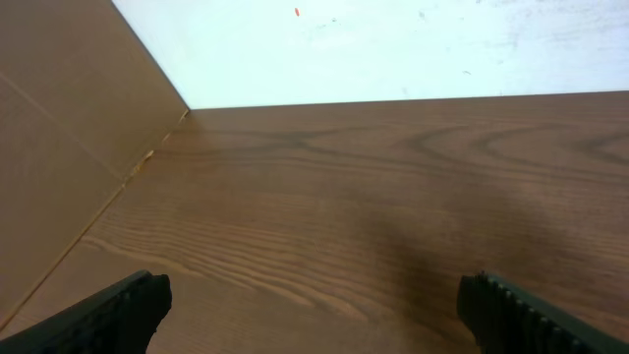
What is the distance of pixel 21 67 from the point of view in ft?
1.523

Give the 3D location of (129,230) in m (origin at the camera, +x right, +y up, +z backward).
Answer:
(-0.307, -0.086, -0.519)

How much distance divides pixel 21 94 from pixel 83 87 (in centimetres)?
8.6

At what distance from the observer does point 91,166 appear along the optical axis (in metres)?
0.556

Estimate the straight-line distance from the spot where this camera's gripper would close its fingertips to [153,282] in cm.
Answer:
4.5

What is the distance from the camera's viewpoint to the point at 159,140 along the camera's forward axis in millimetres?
670

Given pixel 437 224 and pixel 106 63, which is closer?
pixel 437 224

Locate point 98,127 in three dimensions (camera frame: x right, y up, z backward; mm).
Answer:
(-387, 89, -561)

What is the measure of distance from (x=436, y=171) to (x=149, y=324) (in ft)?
1.253

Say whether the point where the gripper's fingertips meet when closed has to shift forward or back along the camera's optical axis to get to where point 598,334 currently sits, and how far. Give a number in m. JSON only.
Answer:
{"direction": "back", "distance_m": 0.033}

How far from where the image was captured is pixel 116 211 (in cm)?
56.2

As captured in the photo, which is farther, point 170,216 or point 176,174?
point 176,174

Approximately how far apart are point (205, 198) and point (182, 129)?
0.802ft

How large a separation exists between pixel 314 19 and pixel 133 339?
47.8 centimetres

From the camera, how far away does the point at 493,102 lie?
1.502ft

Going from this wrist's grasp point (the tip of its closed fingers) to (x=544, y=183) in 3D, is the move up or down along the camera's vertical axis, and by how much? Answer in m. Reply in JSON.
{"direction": "up", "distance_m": 0.027}

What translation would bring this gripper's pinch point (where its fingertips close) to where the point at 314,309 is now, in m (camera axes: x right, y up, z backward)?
(-0.001, -0.107, -0.245)

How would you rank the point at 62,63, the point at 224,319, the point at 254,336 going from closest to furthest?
the point at 254,336
the point at 224,319
the point at 62,63

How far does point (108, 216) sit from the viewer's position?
561 mm

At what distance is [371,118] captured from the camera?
1.694 feet

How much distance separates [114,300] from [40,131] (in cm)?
57.0

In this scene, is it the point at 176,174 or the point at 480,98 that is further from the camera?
the point at 176,174

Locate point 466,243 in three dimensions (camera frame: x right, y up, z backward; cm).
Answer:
(15.9, -7.0, -33.7)

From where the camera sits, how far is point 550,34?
0.384 metres

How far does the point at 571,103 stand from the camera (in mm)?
414

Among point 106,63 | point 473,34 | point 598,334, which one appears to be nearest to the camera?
point 598,334

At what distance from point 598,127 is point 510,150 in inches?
3.99
